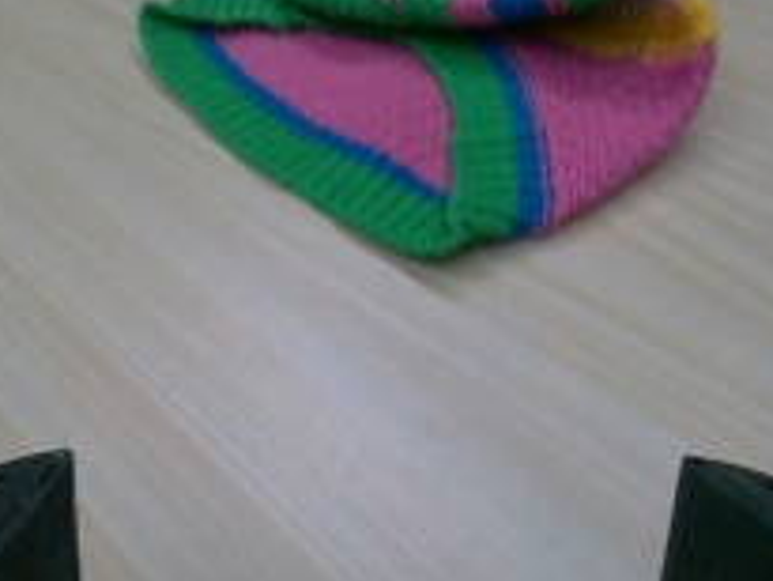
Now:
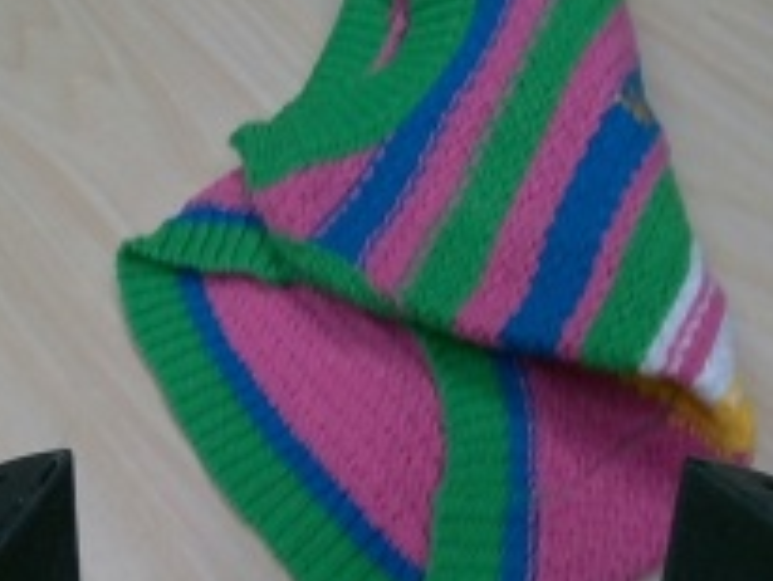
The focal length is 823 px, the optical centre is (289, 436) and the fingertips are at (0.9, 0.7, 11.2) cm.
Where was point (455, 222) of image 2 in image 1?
out of view
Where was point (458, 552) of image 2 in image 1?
[478, 166]
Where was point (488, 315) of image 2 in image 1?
out of view
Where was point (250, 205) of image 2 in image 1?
out of view
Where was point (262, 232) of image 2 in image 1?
out of view
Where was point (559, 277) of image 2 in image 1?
out of view
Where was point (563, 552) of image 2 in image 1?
[571, 151]
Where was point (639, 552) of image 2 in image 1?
[636, 144]
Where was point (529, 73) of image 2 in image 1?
out of view
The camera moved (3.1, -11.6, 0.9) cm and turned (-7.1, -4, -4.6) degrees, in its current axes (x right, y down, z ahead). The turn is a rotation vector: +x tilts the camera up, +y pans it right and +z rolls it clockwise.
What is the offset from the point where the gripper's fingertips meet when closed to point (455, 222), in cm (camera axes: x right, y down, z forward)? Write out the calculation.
Same point in image 1: out of view, so can't triangulate
Estimated depth ≈ 21.4 cm
Right of the camera = (x − centre x) × depth ÷ focal length = (455 − 289) × 21.4 ÷ 823 = 4.3 cm
Down from the camera = (y − centre y) × depth ÷ focal length = (222 − 436) × 21.4 ÷ 823 = -5.6 cm
Offset = (right, down, depth) − fingertips = (4.3, -5.6, 21.4) − (0.9, 0.7, 11.2) = (3.4, -6.3, 10.2) cm
Between the fingers? no
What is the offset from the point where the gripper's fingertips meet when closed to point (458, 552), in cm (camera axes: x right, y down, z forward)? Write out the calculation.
Same point in image 1: (478, 166)
Lens distortion: small
Without the rotation = (478, 166) rotated by (7.1, 4, 4.6) degrees = (578, 61)
Parallax in y = 61 − 552 = -491 px
Pixels from centre = 61 − 436 = -375 px
Depth = (focal length × move down − pixels from centre × move ahead) ÷ parallax = (823 × (-11.6) − (-375) × 0.9) ÷ (-491) = (-9546.8 − (-337.5)) ÷ (-491) = -9209.3 ÷ (-491) = 18.8 cm
Right of the camera = (x − centre x) × depth ÷ focal length = (458 − 289) × 18.8 ÷ 823 = 3.9 cm
Down from the camera = (y − centre y) × depth ÷ focal length = (552 − 436) × 18.8 ÷ 823 = 2.6 cm
Offset = (right, down, depth) − fingertips = (3.9, 2.6, 18.8) − (0.9, 0.7, 11.2) = (3.0, 1.9, 7.6) cm
Between the fingers? no
